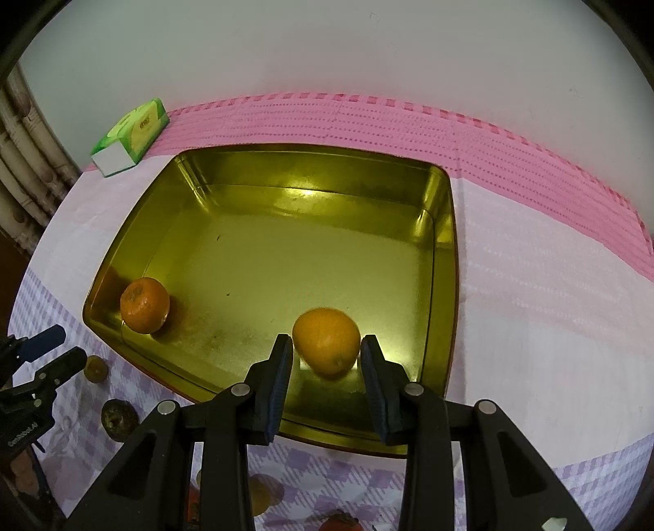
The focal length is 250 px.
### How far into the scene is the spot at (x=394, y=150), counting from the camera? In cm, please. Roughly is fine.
23 cm

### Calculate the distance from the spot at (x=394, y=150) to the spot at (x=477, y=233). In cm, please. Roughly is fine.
12 cm

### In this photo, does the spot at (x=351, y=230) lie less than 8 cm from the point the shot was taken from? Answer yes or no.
no

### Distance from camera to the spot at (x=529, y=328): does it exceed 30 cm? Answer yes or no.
no

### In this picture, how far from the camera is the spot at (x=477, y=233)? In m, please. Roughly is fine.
0.18 m

